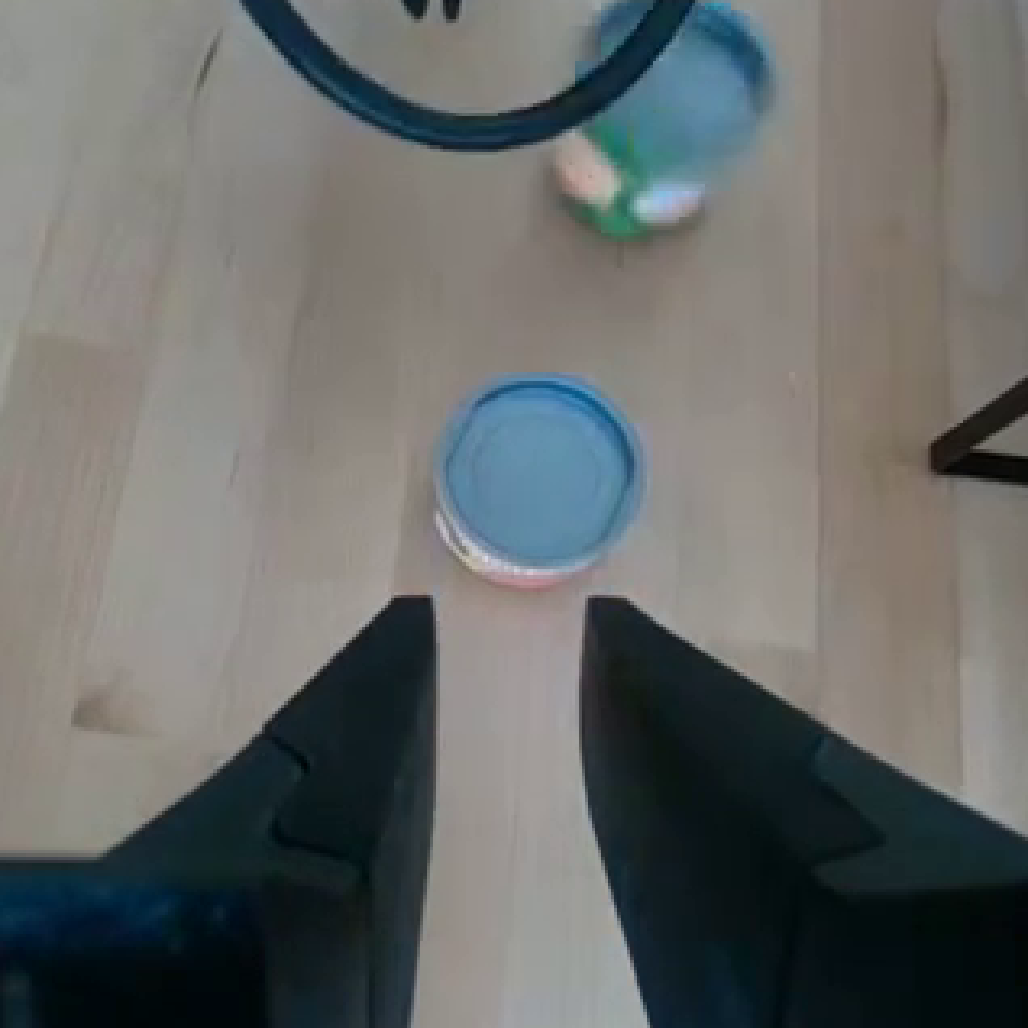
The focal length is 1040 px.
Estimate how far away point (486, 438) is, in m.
0.33
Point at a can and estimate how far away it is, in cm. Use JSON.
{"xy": [541, 483], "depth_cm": 32.7}
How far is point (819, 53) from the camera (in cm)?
41.6
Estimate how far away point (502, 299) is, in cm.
37.7
